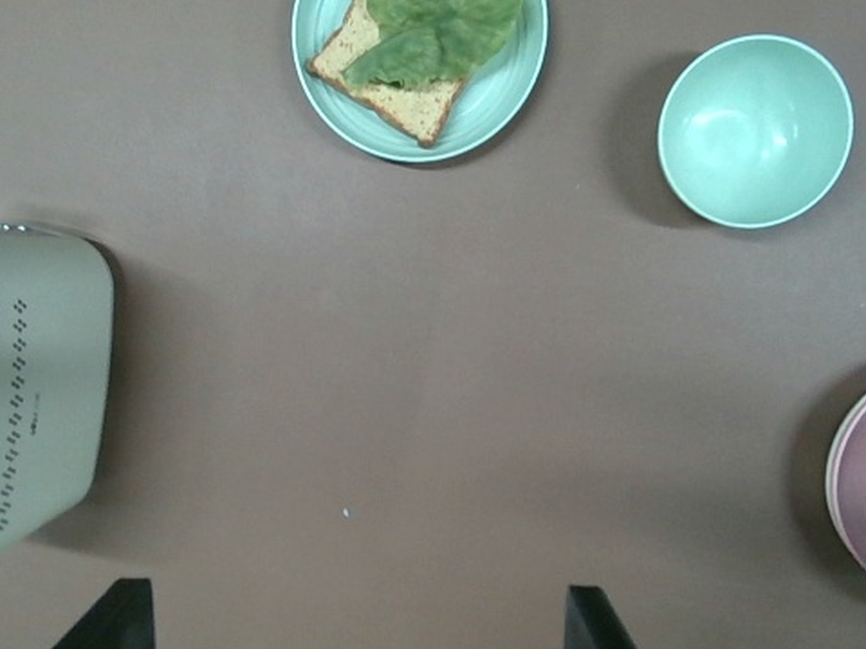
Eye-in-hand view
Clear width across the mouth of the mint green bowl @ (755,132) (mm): 125 mm
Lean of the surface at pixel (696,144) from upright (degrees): 75 deg
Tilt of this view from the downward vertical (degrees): 6 deg
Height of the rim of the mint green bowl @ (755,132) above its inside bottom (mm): 33 mm
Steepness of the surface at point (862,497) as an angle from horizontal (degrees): 10 deg
